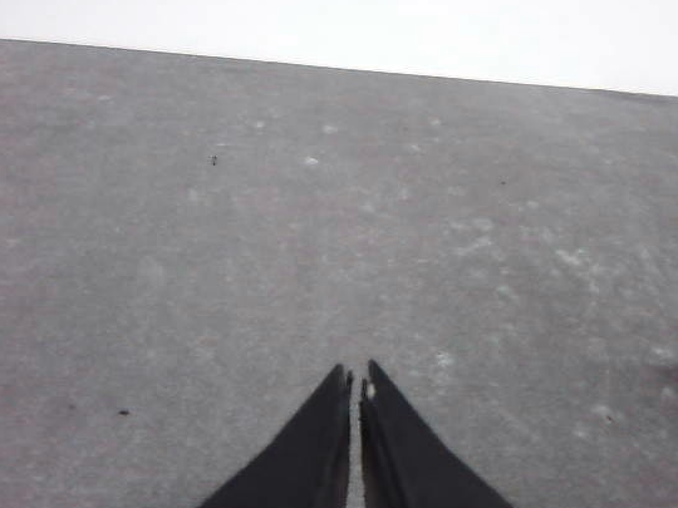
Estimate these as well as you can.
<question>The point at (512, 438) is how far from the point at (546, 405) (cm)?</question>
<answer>3.0 cm</answer>
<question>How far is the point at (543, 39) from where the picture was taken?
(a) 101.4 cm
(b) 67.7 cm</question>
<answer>(b) 67.7 cm</answer>
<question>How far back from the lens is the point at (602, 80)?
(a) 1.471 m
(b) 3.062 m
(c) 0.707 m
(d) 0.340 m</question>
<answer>(c) 0.707 m</answer>
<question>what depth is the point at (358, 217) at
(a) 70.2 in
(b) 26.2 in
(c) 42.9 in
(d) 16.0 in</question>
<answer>(d) 16.0 in</answer>
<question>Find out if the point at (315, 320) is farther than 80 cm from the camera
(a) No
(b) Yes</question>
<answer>(a) No</answer>
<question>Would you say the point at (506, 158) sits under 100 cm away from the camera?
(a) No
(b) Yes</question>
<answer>(b) Yes</answer>
